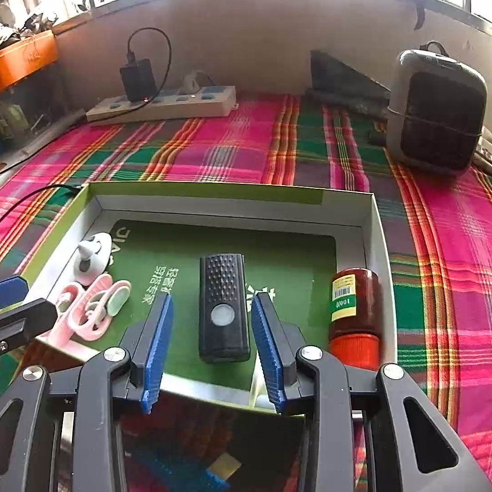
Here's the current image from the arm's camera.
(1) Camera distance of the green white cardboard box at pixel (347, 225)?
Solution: 198 millimeters
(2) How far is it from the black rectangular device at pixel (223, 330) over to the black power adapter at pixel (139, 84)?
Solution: 408 millimeters
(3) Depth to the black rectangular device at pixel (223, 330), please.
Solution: 142 millimeters
